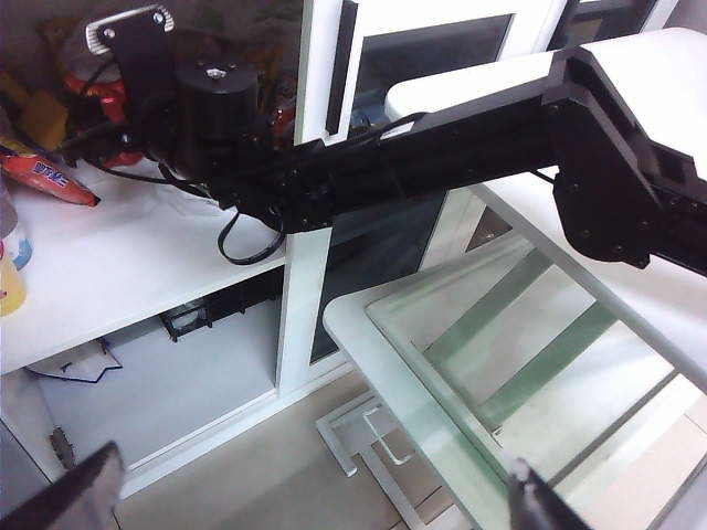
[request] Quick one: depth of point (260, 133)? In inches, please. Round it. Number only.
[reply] 16
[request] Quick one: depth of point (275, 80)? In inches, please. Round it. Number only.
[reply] 33
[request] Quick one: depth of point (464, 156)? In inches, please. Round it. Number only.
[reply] 13
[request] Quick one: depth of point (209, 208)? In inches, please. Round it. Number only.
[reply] 31
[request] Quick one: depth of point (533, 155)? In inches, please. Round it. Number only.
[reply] 12
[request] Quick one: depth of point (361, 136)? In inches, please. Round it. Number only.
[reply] 15
